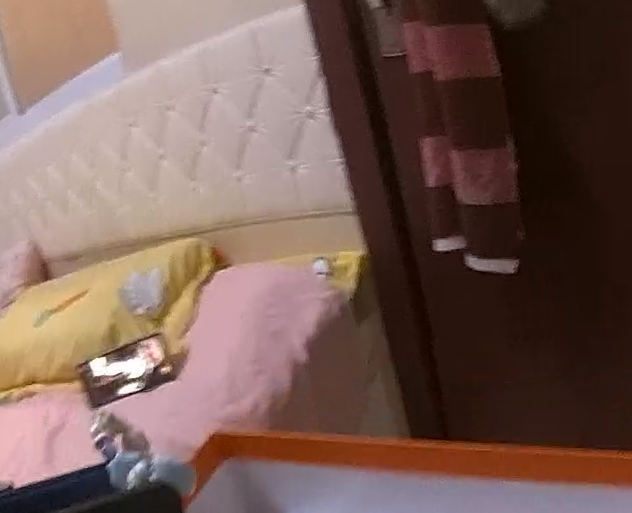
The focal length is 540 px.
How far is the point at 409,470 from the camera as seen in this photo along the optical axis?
23.8 cm

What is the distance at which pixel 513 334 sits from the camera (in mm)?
791

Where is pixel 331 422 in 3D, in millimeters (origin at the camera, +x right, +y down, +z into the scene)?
(21, 235, 746)

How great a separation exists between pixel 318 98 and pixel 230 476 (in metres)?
0.621

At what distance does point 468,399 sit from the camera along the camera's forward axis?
881 millimetres

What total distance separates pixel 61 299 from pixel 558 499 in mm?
943

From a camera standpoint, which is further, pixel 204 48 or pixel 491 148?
pixel 204 48

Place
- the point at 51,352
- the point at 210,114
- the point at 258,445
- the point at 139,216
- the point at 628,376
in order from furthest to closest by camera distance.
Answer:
the point at 139,216 > the point at 210,114 > the point at 51,352 > the point at 628,376 > the point at 258,445

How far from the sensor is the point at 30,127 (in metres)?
1.172

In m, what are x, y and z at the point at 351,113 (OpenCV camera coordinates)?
(0.046, -0.208, 0.761)

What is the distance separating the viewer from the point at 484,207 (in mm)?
618

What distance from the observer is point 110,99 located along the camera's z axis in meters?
0.986

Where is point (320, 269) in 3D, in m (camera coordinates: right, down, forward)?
(0.008, 0.021, 0.852)

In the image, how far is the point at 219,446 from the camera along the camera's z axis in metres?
0.283

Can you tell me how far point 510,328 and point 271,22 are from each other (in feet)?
1.947

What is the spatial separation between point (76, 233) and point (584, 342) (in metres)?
1.092

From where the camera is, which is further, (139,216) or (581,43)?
(139,216)

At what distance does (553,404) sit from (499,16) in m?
0.606

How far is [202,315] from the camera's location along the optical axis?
0.829 metres

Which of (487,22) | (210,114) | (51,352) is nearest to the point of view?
(487,22)

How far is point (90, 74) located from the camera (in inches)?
39.63

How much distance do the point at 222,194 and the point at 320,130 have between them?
0.760ft
